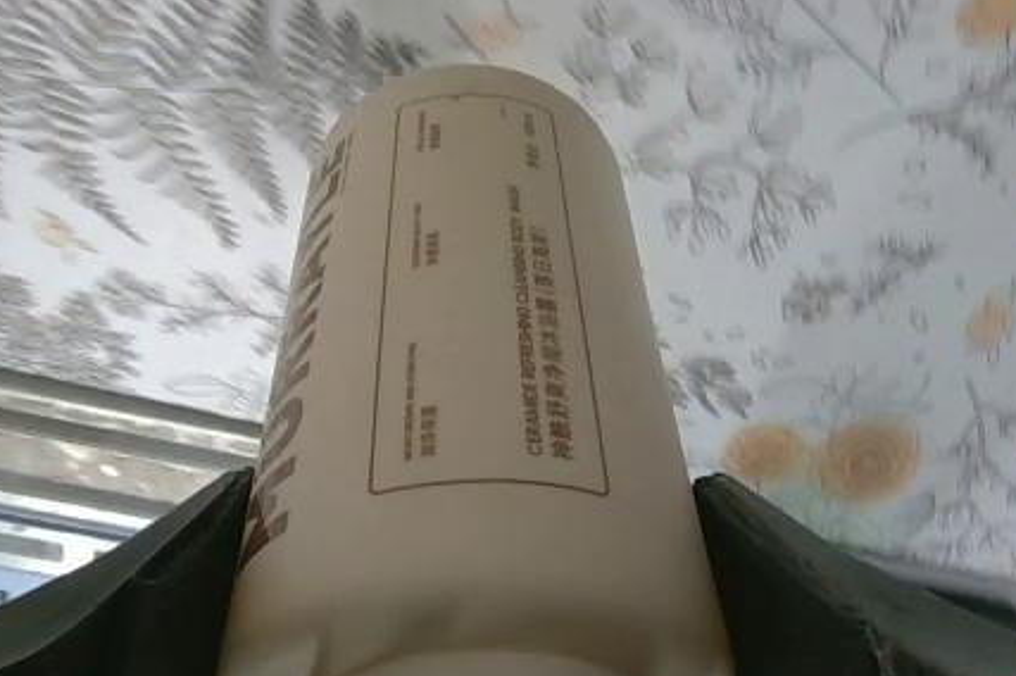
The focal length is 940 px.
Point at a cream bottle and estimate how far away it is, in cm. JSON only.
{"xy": [474, 665], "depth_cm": 10.0}
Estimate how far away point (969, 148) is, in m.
0.28
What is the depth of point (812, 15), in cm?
26.3
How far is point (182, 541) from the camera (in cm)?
11.8
